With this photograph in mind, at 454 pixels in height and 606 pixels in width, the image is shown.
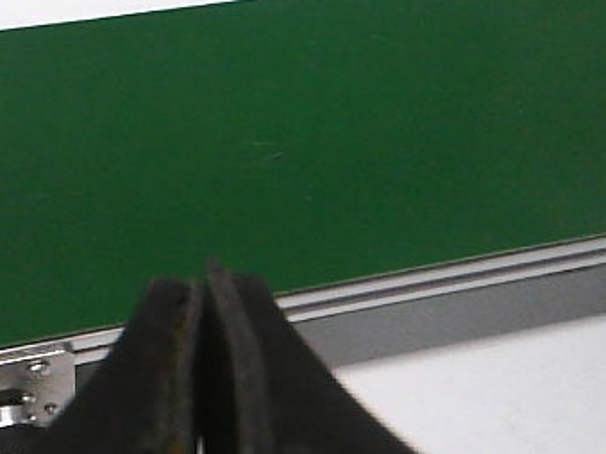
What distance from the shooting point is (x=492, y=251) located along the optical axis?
33.4 cm

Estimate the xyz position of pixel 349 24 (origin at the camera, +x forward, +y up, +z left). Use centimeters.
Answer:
(39.0, 9.1, -2.1)

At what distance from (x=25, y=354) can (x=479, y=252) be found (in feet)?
0.54

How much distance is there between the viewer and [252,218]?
0.33 metres

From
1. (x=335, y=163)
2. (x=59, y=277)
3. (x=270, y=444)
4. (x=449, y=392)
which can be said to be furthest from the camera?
(x=449, y=392)

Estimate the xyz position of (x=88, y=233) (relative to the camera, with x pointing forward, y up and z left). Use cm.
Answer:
(31.3, -0.3, 7.7)

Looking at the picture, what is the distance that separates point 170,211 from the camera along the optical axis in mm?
324

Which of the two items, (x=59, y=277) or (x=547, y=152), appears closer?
(x=59, y=277)

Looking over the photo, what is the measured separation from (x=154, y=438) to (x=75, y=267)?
9.35 inches

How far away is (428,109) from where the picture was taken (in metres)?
0.37

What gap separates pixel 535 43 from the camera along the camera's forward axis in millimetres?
398

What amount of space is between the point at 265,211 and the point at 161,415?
249 millimetres

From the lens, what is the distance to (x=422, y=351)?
15.07 inches

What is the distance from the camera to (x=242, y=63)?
1.209 feet

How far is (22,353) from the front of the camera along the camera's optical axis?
0.29 meters

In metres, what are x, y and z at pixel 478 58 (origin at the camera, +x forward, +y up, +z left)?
(0.389, 0.074, -0.076)

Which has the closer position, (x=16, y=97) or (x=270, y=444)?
(x=270, y=444)

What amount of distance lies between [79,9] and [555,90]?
0.827ft

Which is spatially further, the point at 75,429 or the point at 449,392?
the point at 449,392

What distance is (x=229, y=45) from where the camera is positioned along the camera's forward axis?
1.225 feet

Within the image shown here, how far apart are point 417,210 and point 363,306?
42 millimetres

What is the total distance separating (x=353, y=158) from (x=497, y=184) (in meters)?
0.06

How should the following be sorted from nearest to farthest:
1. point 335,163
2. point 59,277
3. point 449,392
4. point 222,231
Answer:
point 59,277, point 222,231, point 335,163, point 449,392
